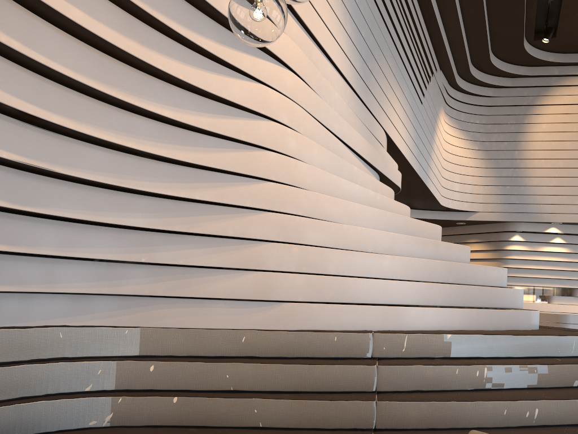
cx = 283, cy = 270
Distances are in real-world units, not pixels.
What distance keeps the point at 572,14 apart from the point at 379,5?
213 inches

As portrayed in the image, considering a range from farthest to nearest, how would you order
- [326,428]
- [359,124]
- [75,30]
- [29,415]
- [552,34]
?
[552,34] → [359,124] → [326,428] → [29,415] → [75,30]

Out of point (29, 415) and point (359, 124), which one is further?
point (359, 124)

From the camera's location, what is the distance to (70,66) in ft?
6.70

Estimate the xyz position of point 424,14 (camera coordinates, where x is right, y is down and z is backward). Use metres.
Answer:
(2.06, -3.73, -7.26)

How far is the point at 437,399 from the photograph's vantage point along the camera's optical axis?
2.96m

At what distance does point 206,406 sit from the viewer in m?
2.72

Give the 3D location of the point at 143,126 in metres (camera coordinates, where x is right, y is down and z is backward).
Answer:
(-0.69, -0.71, -2.46)

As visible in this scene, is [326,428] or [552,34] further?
[552,34]

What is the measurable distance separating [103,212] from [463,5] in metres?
7.33

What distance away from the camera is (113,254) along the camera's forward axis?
2601mm

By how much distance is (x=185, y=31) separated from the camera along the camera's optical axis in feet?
7.85

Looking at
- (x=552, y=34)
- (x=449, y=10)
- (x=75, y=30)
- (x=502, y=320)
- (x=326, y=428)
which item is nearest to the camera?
(x=75, y=30)

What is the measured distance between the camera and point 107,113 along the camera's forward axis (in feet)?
7.55

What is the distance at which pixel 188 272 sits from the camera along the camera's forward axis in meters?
2.84

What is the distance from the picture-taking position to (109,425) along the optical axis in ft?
8.65

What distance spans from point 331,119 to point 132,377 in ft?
7.50

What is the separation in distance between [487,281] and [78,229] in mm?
3294

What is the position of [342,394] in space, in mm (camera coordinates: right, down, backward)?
(354, 734, -2952)

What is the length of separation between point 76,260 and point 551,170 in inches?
389

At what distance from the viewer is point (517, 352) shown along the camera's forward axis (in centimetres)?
362

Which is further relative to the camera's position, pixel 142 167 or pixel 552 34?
pixel 552 34

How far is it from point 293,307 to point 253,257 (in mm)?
406
